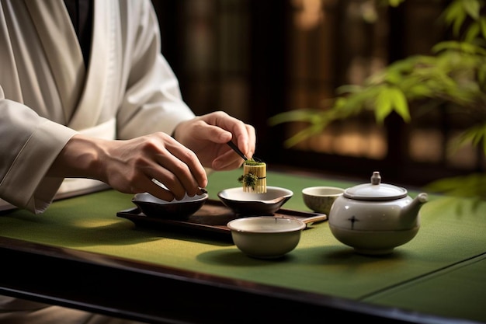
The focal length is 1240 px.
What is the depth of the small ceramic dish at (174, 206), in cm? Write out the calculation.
Edge pixels: (131, 201), (205, 201)
Physical size ≈ 10.6 cm
Size in the image = 205 - 131 = 74 px
Distance from the camera = focal length · physical size / size in the image = 1240 · 10.6 / 74 = 177.6 cm
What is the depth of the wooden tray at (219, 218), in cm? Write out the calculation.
Edge pixels: (116, 213), (325, 219)
Physical size ≈ 30.4 cm
Size in the image = √((325 - 116)² + (219 - 213)²) = 209 px
Distance from the camera = focal length · physical size / size in the image = 1240 · 30.4 / 209 = 180.4 cm
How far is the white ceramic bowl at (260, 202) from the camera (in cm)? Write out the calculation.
Edge pixels: (217, 195), (293, 195)
Physical size ≈ 11.0 cm
Size in the image = 293 - 217 = 76 px
Distance from the camera = focal length · physical size / size in the image = 1240 · 11.0 / 76 = 179.5 cm
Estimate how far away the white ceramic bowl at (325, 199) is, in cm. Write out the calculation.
Edge pixels: (301, 191), (344, 191)
Physical size ≈ 6.4 cm
Size in the image = 344 - 301 = 43 px
Distance from the camera = focal length · physical size / size in the image = 1240 · 6.4 / 43 = 184.6 cm
